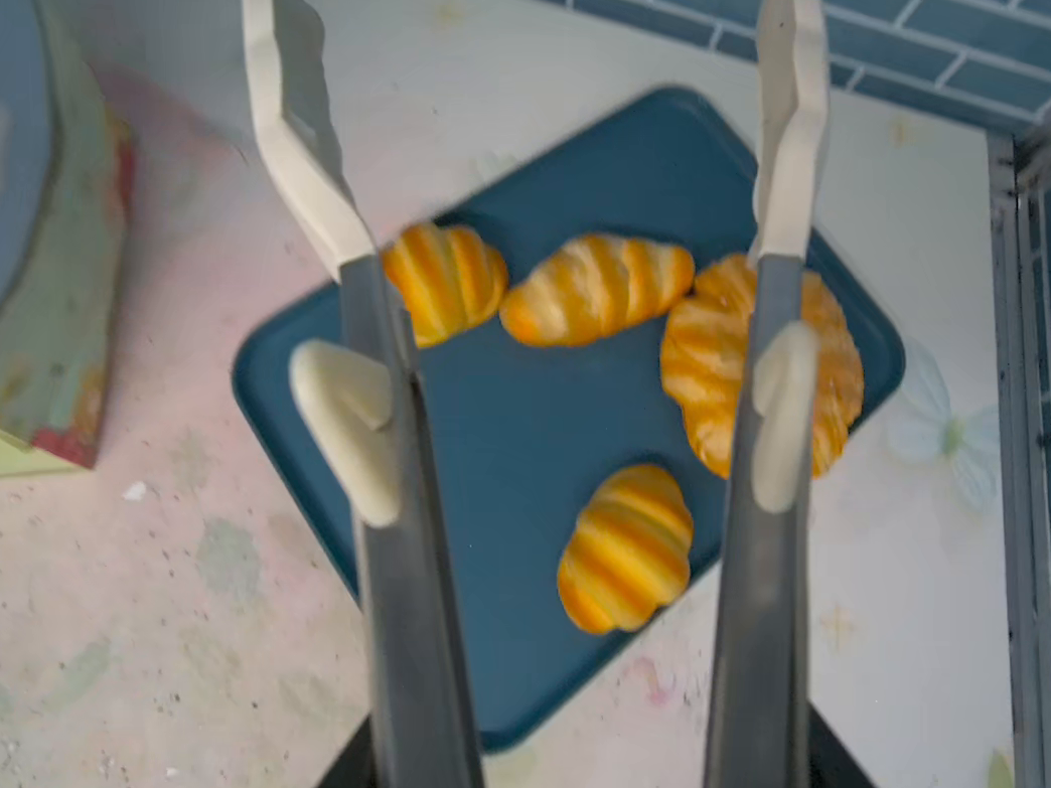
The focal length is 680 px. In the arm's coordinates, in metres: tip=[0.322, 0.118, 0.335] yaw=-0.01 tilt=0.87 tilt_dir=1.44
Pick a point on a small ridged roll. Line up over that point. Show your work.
Small ridged roll: pixel (446, 271)
Spot straight below the gripper: (492, 667)
Error right in the image ≈ -0.037 m
Error up in the image ≈ 0.199 m
Image right, in the arm's axes = (cos(yaw), sin(yaw)) = (cos(-0.01), sin(-0.01)) = (1.000, -0.010)
Image up, in the arm's axes = (-sin(yaw), cos(yaw)) = (0.010, 1.000)
Move = error right · image right + error up · image up = -0.037 · (1.000, -0.010) + 0.199 · (0.010, 1.000) = (-0.035, 0.199) m
New position = tip + move = (0.322, 0.118) + (-0.035, 0.199) = (0.287, 0.317) m
Length of the move = √((-0.035)² + 0.199²) = 0.202 m
Lined up before moving (within 0.02 m)? 0.202 ≥ 0.02, so no
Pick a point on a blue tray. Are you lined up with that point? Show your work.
Blue tray: pixel (540, 418)
Spot straight below the gripper: (492, 667)
Error right in the image ≈ 0.024 m
Error up in the image ≈ 0.132 m
Image right, in the arm's axes = (cos(yaw), sin(yaw)) = (cos(-0.01), sin(-0.01)) = (1.000, -0.010)
Image up, in the arm's axes = (-sin(yaw), cos(yaw)) = (0.010, 1.000)
Move = error right · image right + error up · image up = 0.024 · (1.000, -0.010) + 0.132 · (0.010, 1.000) = (0.025, 0.132) m
New position = tip + move = (0.322, 0.118) + (0.025, 0.132) = (0.347, 0.250) m
Length of the move = √(0.025² + 0.132²) = 0.134 m
Lined up (within 0.02 m)? 0.134 ≥ 0.02, so no
